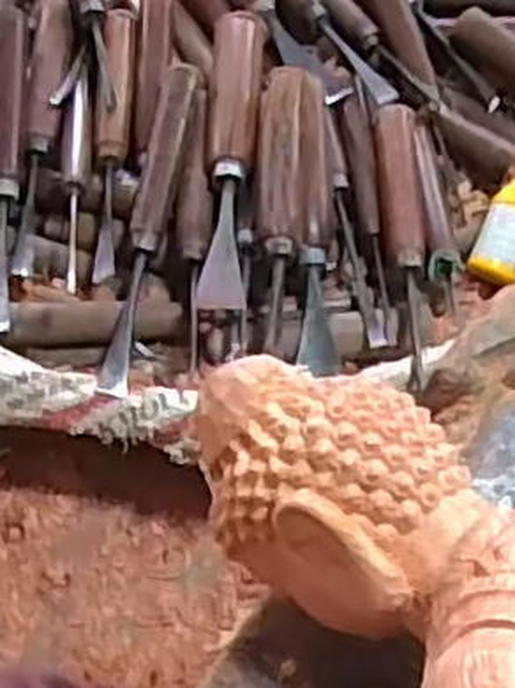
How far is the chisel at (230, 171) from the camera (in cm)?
55.1
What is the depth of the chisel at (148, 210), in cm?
53.3
